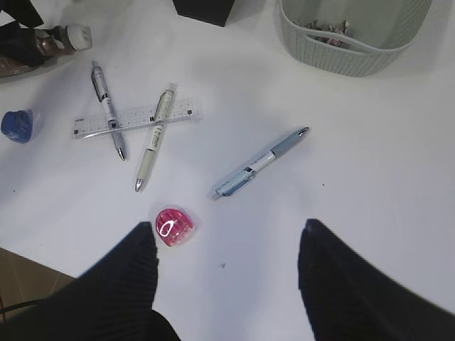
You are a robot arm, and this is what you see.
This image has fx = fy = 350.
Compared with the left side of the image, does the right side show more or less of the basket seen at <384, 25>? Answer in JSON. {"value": "more"}
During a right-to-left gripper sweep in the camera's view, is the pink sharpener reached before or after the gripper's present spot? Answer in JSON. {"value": "after"}
